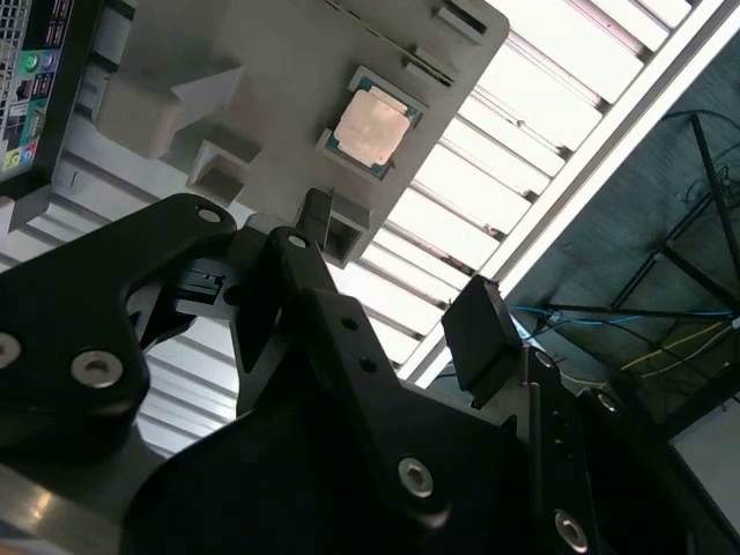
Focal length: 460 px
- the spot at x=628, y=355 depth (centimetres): 144
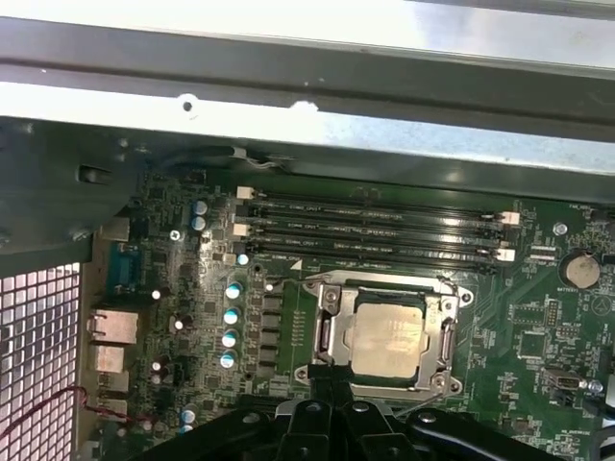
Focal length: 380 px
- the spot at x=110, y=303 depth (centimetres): 21
